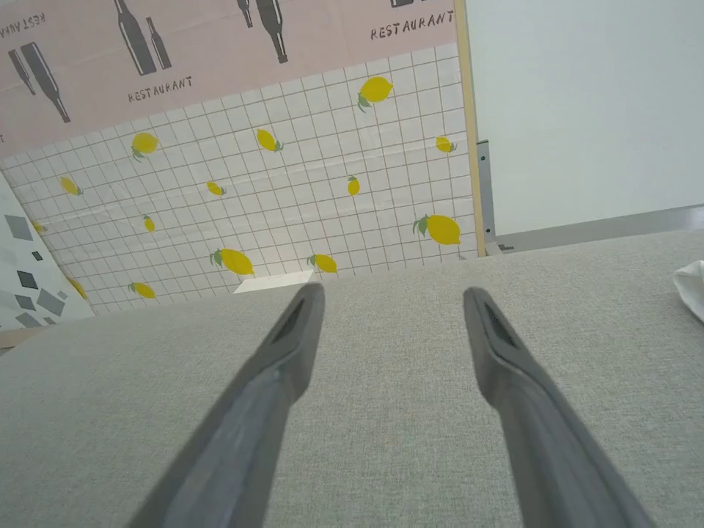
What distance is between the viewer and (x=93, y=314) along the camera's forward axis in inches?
50.13

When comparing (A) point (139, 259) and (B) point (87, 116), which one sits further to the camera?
(A) point (139, 259)

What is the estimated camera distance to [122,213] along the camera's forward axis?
1.056m

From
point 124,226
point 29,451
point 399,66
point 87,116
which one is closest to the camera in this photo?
point 29,451

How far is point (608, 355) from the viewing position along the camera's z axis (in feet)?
0.788

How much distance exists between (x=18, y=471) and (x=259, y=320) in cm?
23.1

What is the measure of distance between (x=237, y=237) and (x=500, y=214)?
0.768m

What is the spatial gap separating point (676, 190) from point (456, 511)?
3.910ft

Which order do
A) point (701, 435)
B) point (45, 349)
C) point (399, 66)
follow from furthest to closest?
point (399, 66), point (45, 349), point (701, 435)

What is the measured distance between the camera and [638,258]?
1.142 ft

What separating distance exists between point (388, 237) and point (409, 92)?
355mm

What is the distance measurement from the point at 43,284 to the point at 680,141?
1970 millimetres

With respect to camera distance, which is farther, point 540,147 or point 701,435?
point 540,147

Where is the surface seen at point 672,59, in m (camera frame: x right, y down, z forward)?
(0.787, -0.504, 0.793)

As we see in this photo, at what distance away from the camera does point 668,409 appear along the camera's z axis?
194mm

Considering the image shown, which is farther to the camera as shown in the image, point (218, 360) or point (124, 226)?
point (124, 226)

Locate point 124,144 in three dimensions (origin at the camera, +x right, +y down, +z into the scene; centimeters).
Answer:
(-58.3, -30.6, 95.5)

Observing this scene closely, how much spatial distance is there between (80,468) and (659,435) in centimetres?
39.3

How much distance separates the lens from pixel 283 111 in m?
0.853

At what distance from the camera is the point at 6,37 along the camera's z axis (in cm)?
86.8

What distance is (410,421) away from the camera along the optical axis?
0.234m

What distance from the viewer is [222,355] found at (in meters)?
0.366

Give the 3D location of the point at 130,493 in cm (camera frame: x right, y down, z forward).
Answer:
(-14.7, 15.3, 24.6)
